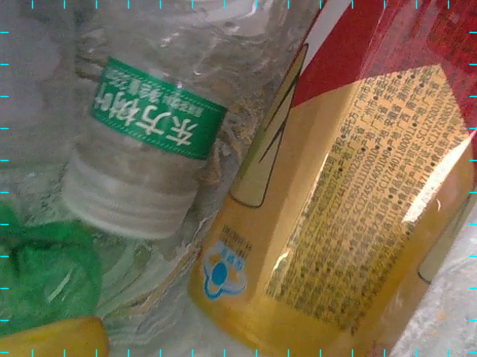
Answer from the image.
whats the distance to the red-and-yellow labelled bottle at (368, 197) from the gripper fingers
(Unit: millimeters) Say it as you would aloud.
Thirty-seven millimetres
